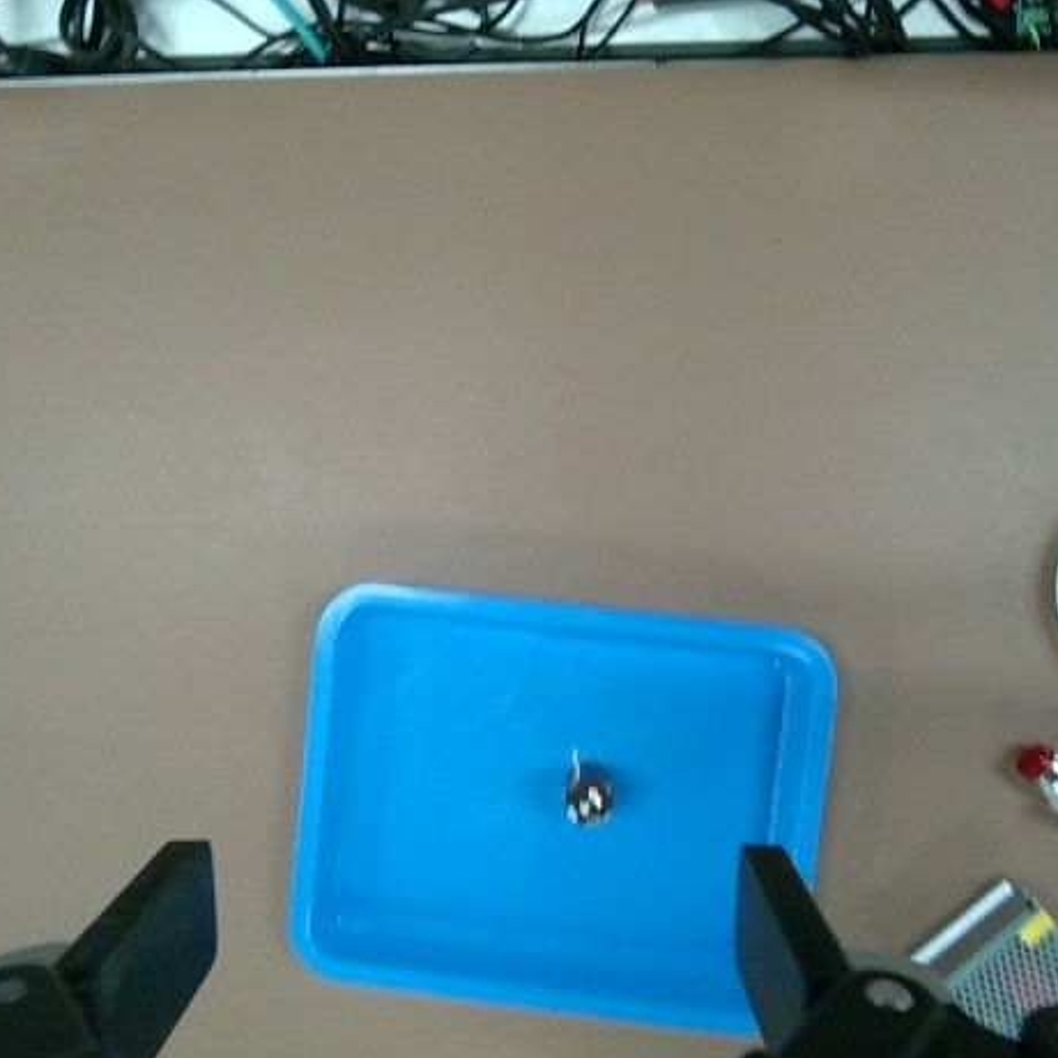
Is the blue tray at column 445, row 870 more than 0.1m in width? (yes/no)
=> Yes.
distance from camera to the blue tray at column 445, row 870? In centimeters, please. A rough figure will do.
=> 60cm.
